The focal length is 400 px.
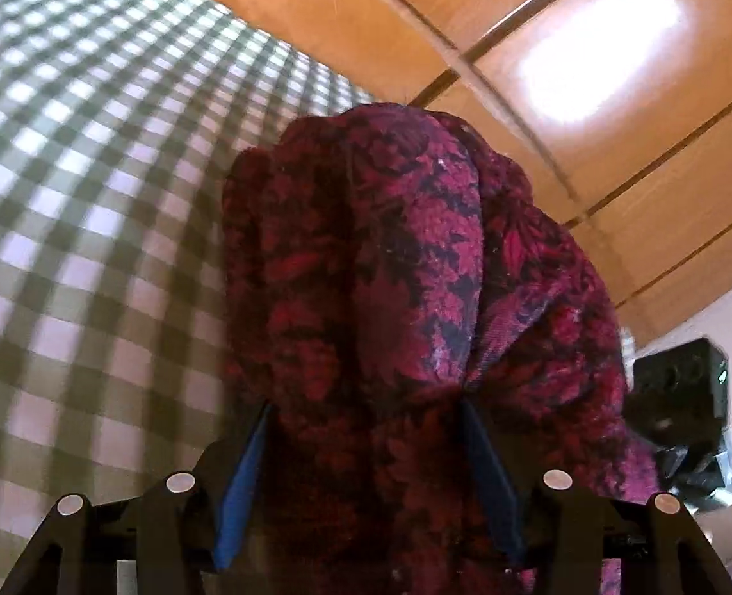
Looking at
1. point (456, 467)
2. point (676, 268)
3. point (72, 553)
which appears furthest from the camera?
point (676, 268)

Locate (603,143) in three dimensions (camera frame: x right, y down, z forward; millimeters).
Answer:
(407, -269, 550)

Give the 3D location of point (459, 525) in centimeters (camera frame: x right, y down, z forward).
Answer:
(2.6, 6.3, 9.3)

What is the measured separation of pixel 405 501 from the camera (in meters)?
0.097

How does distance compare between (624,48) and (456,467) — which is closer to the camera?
(456,467)

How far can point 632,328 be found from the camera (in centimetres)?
101.2

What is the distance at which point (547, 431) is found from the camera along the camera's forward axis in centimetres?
11.1

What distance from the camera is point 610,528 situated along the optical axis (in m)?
0.061

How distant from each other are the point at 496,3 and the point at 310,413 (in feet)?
1.760

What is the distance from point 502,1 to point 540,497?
553mm

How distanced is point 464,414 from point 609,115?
25.39 inches

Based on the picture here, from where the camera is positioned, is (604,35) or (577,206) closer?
(604,35)

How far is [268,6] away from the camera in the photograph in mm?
379

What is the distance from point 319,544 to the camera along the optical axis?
0.103 metres

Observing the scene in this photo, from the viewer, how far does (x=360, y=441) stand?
4.32 inches

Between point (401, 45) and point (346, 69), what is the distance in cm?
8.0

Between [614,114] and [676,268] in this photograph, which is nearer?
[614,114]

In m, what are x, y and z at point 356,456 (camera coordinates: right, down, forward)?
(-0.003, 0.046, 0.108)

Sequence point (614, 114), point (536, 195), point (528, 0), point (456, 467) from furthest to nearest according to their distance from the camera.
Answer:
1. point (536, 195)
2. point (614, 114)
3. point (528, 0)
4. point (456, 467)

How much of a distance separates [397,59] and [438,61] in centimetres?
5.6

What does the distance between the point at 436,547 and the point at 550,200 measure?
690 mm

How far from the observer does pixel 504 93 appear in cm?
49.4

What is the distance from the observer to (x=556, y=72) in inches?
18.14
